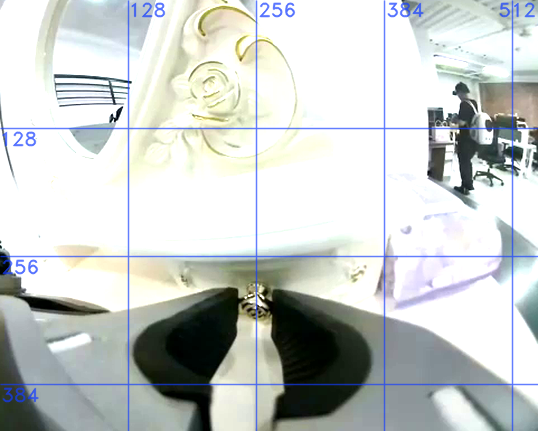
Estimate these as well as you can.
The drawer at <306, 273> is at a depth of 10.9 cm.
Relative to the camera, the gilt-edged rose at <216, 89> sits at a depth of 13.6 cm.
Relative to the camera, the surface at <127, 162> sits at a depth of 19.7 cm.
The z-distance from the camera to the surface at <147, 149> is 19.3 cm.
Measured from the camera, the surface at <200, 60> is 13.7 cm away.
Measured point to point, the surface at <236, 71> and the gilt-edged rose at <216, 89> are 3.3 cm apart.
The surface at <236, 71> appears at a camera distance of 14.1 cm.
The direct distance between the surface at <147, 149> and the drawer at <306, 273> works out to 25.0 cm.
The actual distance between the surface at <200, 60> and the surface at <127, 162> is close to 17.7 cm.
